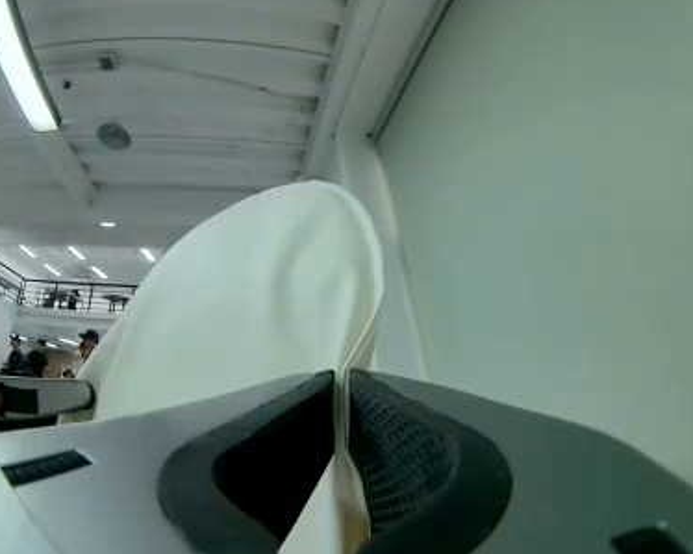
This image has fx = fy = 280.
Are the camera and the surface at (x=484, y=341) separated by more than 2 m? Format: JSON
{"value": false}
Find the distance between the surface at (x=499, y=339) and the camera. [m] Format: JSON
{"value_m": 0.733}
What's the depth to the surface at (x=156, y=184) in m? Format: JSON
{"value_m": 1.941}
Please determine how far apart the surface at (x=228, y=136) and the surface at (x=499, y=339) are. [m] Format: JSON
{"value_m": 1.886}
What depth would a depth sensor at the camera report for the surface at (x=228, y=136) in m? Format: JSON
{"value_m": 1.647}
